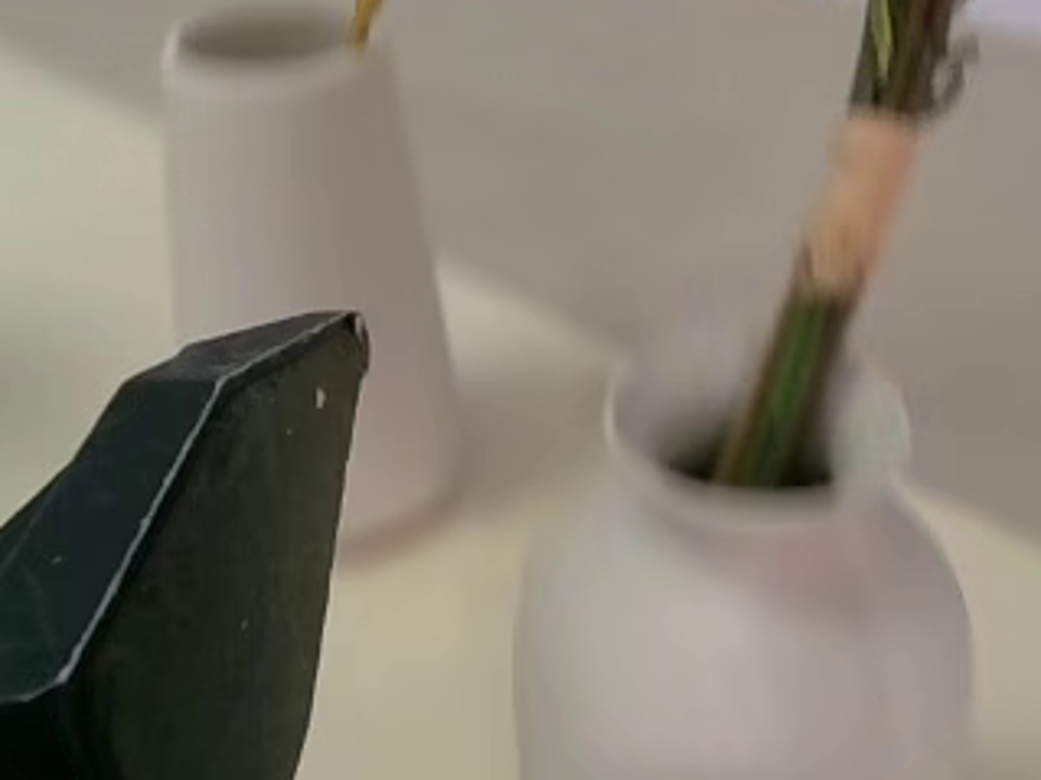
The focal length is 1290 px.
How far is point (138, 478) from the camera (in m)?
0.068
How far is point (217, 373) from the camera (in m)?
0.077
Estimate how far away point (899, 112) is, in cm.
19.5
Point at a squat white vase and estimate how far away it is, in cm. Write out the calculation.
Position in the image: (295, 200)
Edges: (175, 298), (429, 251)
Span in the image = sqrt((429 - 175)^2 + (298 - 251)^2) = 258 px
Physical span: about 6.7 cm
Distance = focal length * physical span / span in the image = 1290 * 6.7 / 258 = 33.5 cm
